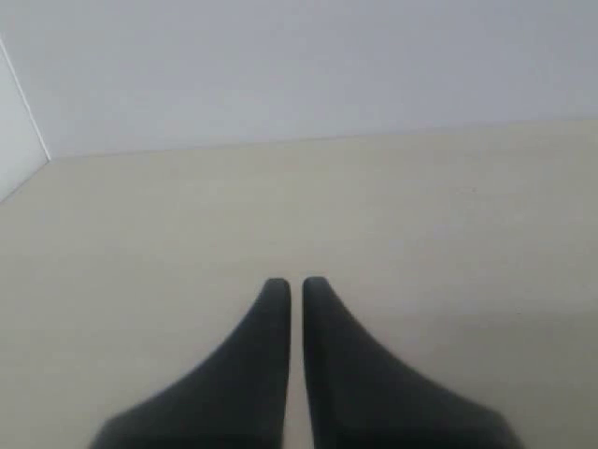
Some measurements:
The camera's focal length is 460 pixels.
pixel x=530, y=359/pixel x=14, y=331 farther from lens: pixel x=14, y=331
pixel x=200, y=161-pixel x=260, y=276 closer to camera: pixel x=260, y=276
pixel x=324, y=380/pixel x=96, y=328 farther from lens: pixel x=96, y=328
